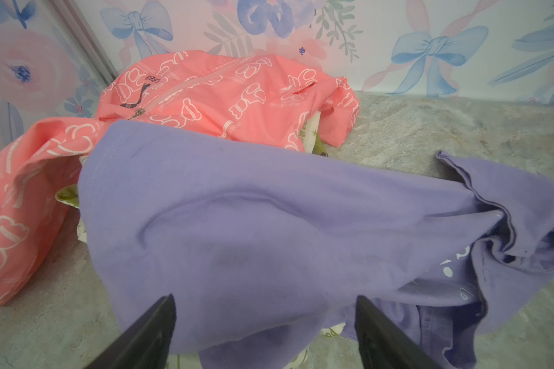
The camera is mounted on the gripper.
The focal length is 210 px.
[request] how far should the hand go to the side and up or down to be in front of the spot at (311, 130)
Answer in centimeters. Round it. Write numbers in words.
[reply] right eight centimetres and up two centimetres
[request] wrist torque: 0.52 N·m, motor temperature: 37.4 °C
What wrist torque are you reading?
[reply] The wrist torque reads 0.52 N·m.
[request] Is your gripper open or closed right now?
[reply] It's open
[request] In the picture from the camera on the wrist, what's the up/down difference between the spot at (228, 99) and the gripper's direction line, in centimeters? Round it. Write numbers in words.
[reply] up six centimetres
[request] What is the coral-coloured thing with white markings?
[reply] It is a crumpled piece of fabric, though you can't tell exactly what item it is.
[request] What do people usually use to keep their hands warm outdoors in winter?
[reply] Gloves or mittens
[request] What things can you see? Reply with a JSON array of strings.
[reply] ["purple cloth or garment", "coral fabric with white print", "wall with bows and flowers", "grey mottled surface", "gripper fingers"]
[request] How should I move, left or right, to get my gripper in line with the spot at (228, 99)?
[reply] left
